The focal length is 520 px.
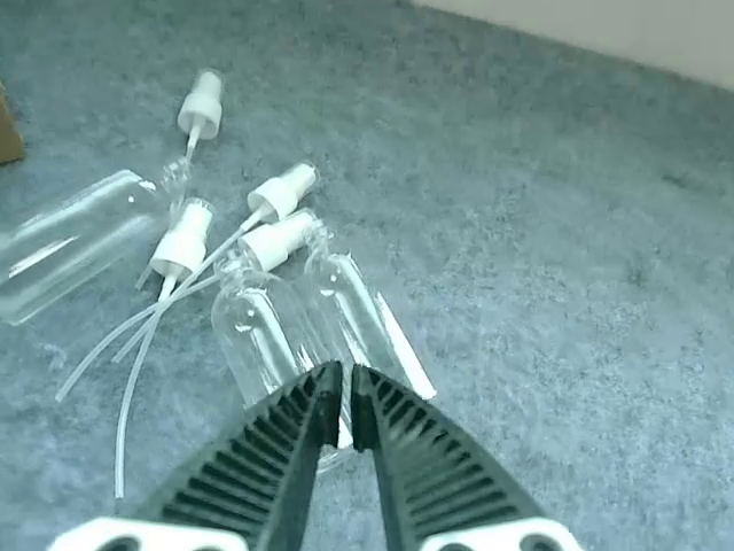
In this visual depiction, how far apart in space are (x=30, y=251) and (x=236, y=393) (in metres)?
0.126

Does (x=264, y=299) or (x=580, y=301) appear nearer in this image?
(x=264, y=299)

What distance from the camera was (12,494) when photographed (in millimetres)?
208

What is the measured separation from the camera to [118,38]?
339 mm

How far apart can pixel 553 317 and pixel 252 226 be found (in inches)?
7.03

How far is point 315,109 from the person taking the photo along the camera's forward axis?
0.342 m

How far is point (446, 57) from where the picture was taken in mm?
395

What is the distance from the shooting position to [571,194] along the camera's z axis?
0.350 m

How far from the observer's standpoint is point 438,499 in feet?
0.273

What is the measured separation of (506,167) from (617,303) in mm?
114

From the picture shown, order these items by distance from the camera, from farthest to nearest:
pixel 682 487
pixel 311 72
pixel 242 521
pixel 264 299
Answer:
pixel 311 72 > pixel 682 487 > pixel 264 299 > pixel 242 521

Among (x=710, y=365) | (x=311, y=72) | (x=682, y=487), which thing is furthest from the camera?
(x=311, y=72)

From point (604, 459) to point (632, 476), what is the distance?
0.051 feet

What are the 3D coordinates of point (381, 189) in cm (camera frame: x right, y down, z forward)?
(0.1, -5.3, 31.9)

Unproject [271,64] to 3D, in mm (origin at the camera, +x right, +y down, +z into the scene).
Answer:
(-74, -144, 354)

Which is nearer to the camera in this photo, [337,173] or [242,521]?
[242,521]

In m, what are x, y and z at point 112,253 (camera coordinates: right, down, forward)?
(-0.136, -0.012, 0.265)

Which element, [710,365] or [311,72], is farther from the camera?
[311,72]

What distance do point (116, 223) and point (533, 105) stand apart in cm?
29.6

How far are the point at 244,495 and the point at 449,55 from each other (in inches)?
15.02

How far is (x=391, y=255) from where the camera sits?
29.7cm

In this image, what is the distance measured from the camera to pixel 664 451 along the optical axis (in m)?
0.271

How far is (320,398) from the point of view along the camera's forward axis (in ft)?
0.372
